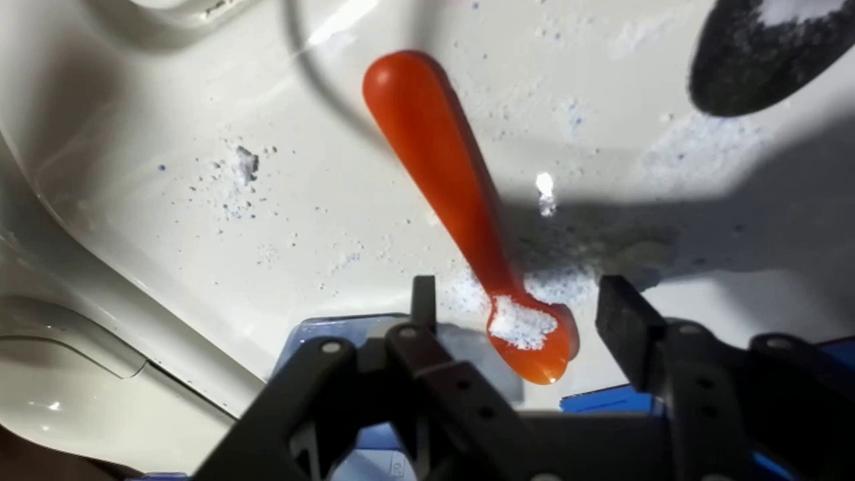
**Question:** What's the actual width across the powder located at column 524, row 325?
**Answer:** 2.5 centimeters

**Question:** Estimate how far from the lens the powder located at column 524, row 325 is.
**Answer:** 21.4 centimeters

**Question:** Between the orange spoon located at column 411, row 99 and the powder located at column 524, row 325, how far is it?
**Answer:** 11.4 centimeters

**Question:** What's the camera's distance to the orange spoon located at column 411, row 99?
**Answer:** 14.4 centimeters

